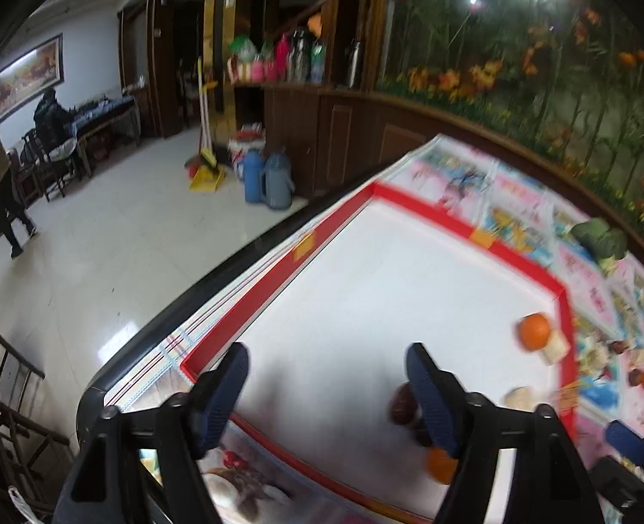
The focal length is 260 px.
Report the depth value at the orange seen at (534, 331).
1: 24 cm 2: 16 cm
2
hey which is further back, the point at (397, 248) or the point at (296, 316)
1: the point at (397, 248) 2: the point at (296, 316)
1
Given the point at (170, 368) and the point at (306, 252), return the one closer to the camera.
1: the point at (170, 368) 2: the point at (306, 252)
1
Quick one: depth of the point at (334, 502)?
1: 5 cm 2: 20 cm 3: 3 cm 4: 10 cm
4
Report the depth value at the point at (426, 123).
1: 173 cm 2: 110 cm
2
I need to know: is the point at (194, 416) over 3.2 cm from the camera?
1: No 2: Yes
2
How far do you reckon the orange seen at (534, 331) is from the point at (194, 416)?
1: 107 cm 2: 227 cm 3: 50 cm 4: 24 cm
4
